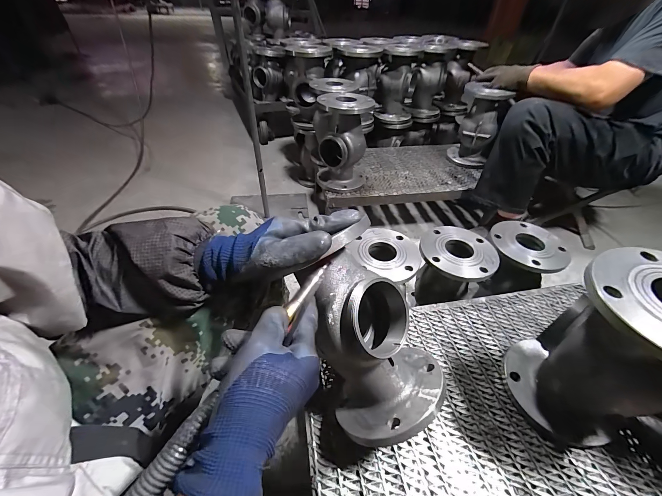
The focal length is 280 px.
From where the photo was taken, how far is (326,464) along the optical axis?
41.9cm

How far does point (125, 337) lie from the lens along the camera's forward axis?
0.31 m

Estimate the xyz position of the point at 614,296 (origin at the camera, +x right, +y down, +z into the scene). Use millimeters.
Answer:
(328, 56, 322)

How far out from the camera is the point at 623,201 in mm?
1020

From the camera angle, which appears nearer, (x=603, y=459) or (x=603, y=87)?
(x=603, y=459)

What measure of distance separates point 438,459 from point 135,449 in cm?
41.1

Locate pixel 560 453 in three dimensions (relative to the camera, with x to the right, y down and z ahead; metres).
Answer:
(0.360, 0.324, 0.438)

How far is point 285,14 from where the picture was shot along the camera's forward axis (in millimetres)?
1593

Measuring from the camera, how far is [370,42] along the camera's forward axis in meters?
1.15

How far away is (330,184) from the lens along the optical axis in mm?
986

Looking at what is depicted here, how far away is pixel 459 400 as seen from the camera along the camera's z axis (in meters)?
0.49

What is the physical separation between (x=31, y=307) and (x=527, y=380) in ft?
2.24

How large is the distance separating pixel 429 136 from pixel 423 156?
8.92 inches

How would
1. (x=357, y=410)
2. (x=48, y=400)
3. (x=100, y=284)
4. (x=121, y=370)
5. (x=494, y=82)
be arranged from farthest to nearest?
(x=494, y=82), (x=357, y=410), (x=121, y=370), (x=100, y=284), (x=48, y=400)

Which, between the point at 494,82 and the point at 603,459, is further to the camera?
the point at 494,82

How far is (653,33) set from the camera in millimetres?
670

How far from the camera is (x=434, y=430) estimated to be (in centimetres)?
45.8

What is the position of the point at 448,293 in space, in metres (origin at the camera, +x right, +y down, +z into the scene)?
(0.278, 0.108, 0.662)

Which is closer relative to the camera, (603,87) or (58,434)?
(58,434)

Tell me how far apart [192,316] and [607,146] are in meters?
1.13

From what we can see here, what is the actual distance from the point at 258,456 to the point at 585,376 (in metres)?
0.44

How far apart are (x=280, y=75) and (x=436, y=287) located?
1448 mm

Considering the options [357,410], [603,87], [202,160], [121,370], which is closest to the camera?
[121,370]
